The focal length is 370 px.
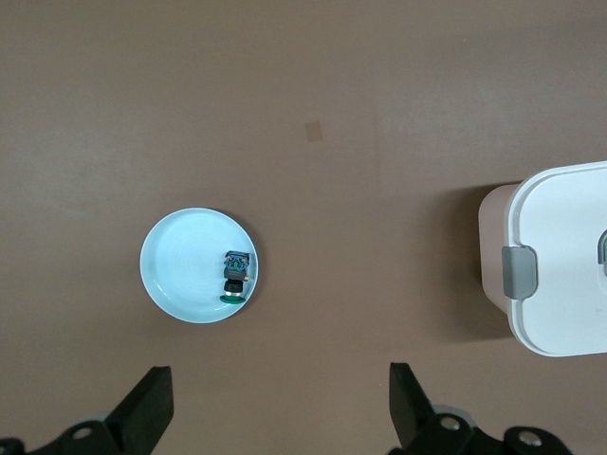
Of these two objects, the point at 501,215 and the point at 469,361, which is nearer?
the point at 501,215

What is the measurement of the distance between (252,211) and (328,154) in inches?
5.88

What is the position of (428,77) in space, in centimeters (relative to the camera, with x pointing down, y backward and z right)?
(-23.5, -55.6, 18.5)

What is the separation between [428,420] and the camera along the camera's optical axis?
11.0 cm

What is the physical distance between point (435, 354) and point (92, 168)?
633mm

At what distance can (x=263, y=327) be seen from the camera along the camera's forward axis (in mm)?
607

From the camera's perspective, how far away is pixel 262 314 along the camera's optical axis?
60.4cm

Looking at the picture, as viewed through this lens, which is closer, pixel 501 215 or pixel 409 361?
pixel 501 215

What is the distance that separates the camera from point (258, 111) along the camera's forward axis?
56.2 cm

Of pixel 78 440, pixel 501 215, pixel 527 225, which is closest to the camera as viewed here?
pixel 78 440

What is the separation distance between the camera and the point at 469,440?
9.7cm

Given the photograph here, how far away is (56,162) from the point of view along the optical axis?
570mm

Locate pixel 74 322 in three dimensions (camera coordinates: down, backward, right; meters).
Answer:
(0.151, -0.604, -0.385)

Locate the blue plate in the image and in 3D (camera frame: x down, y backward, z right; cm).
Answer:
(179, 275), at (7.1, -59.2, -20.4)

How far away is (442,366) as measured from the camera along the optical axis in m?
0.617

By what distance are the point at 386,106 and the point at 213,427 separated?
0.605 m

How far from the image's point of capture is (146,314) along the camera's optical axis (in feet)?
1.977

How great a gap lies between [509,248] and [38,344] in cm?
73.3
